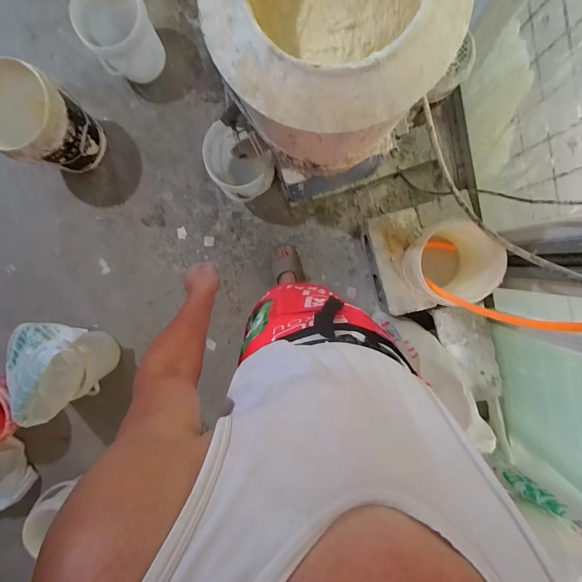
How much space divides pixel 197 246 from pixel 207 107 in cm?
61.0

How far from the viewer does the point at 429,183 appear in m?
1.413

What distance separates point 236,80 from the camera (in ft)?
1.961

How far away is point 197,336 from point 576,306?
1071 millimetres

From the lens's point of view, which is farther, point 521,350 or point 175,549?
point 521,350

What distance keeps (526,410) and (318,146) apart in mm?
1242

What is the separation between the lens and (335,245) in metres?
1.462

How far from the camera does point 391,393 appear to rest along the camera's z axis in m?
0.342

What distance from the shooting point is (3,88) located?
112.7 centimetres

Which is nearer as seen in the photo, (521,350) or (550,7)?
(550,7)

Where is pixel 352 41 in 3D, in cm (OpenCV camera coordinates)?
(11.6, -47.2, 62.2)

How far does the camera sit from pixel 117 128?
4.851 ft

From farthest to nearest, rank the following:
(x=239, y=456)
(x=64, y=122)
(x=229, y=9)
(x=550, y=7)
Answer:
1. (x=64, y=122)
2. (x=550, y=7)
3. (x=229, y=9)
4. (x=239, y=456)

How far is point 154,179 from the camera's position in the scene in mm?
1497

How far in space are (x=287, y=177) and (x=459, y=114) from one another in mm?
845

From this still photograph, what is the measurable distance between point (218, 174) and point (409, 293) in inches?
36.47

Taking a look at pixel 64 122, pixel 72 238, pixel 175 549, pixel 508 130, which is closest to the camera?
pixel 175 549

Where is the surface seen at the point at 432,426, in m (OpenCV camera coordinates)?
(0.139, 0.133, 0.322)

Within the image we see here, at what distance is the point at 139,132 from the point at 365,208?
1069mm

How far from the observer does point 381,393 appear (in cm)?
33.2

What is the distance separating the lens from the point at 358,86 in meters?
0.561

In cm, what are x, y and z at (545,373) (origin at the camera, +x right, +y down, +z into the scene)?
(83.4, 27.1, 107.9)

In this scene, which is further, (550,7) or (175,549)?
(550,7)
